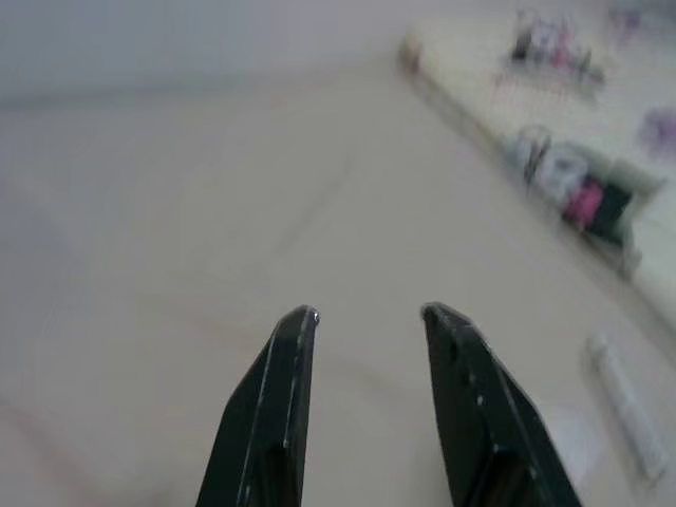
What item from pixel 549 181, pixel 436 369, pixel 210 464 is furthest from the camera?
pixel 549 181

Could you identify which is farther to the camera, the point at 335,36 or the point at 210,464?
the point at 335,36

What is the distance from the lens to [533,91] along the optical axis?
31.51 inches

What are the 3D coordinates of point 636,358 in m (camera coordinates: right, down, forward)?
(0.337, 0.122, 0.488)

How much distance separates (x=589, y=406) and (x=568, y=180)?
33.0 cm

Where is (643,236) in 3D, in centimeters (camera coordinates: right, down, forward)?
(39.9, -2.1, 56.3)

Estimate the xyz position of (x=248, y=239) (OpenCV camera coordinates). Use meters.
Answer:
(-0.121, -0.017, 0.567)

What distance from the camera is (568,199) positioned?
2.016 ft

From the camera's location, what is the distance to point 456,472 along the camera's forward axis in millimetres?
79

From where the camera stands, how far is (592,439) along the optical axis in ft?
1.381

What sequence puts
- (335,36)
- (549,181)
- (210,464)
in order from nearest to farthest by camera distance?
(210,464) < (549,181) < (335,36)

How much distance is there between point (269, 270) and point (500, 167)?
427 mm

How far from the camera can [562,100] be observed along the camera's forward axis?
78.8 centimetres

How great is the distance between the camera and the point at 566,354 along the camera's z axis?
0.484 meters

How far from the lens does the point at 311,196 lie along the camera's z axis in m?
0.634

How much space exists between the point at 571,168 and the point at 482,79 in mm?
287

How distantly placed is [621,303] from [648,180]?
0.740ft

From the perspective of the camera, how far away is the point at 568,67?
86.9cm

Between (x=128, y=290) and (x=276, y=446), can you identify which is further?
(x=128, y=290)

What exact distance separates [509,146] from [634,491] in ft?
1.635

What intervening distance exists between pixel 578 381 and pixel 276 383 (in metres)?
0.484

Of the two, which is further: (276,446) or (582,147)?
(582,147)

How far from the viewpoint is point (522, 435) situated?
2.62 inches
